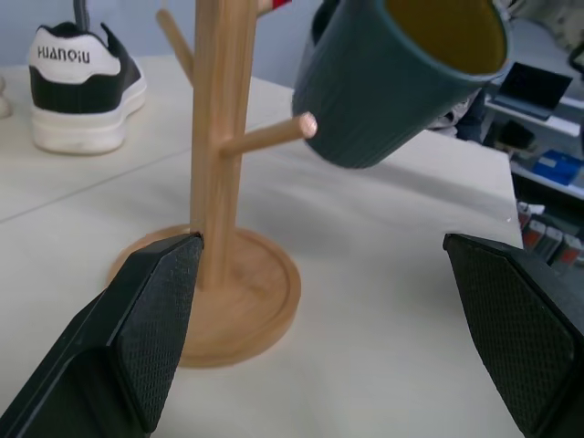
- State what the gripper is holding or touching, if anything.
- The gripper doesn't appear to be holding anything; its jaws are open.
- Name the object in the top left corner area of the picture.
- A black and white shoe.
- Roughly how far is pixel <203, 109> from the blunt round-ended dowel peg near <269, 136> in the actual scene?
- roughly 43 millimetres
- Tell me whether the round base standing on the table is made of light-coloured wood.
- Yes, the round base looks like light-coloured wood.
